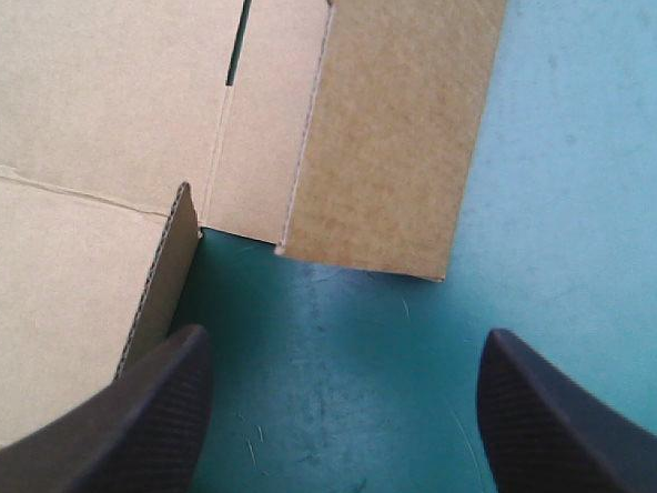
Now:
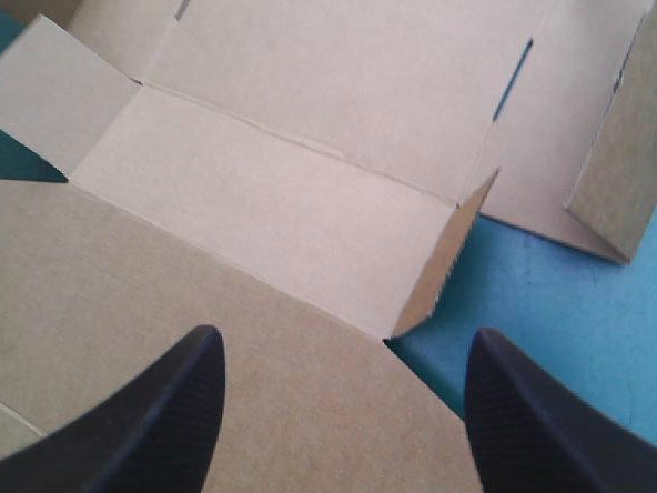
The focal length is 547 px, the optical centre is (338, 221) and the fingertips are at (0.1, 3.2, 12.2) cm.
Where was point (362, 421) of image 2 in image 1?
out of view
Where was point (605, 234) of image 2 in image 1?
[385, 263]
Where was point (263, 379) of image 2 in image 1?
out of view
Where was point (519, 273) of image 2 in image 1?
[305, 315]
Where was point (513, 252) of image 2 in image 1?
[291, 286]
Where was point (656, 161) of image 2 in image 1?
[448, 121]
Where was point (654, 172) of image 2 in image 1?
[448, 139]
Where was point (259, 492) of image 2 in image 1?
out of view
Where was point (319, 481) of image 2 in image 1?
out of view
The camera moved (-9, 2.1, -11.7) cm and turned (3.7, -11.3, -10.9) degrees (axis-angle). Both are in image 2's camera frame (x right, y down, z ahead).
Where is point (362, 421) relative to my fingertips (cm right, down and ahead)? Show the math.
Match in image 1: out of view, so can't triangulate
Estimated depth ≈ 33.1 cm
Right of the camera = (x − centre x) × depth / focal length = (362 − 338) × 33.1 / 547 = 1.5 cm
Down from the camera = (y − centre y) × depth / focal length = (421 − 221) × 33.1 / 547 = 12.1 cm
From the fingertips = (right, down, depth) − fingertips = (1.5, 12.1, 33.1) − (0.1, 3.2, 12.2) = (1.4, 8.9, 20.9) cm
If I closed now, would that point be between the fingertips? no
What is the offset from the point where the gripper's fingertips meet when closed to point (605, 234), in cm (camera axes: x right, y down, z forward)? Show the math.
Match in image 1: (385, 263)
Lens distortion: small
Without the rotation = (385, 263) rotated by (-3.7, 11.3, 10.9) degrees = (484, 320)
Shift in x = 484 − 605 = -121 px
Pixels from centre = 484 − 338 = 146 px
Depth = (focal length × move right − pixels from centre × move ahead) / shift = (547 × (-9) − 146 × (-11.7)) / (-121) = (-4923 − (-1708.2)) / (-121) = -3214.8 / (-121) = 26.6 cm
Right of the camera = (x − centre x) × depth / focal length = (605 − 338) × 26.6 / 547 = 13.0 cm
Down from the camera = (y − centre y) × depth / focal length = (234 − 221) × 26.6 / 547 = 0.6 cm
From the fingertips = (right, down, depth) − fingertips = (13.0, 0.6, 26.6) − (0.1, 3.2, 12.2) = (12.9, -2.6, 14.4) cm
If I closed now, would that point be between the fingertips? no
